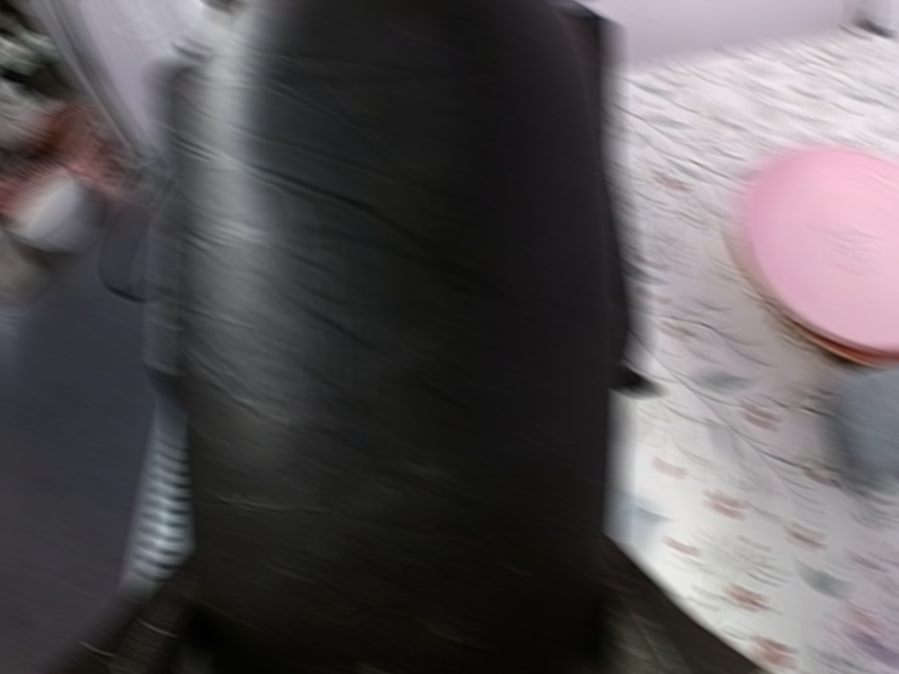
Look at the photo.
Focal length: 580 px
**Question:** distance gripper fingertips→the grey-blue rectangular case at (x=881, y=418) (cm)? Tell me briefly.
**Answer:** 31.4 centimetres in a straight line.

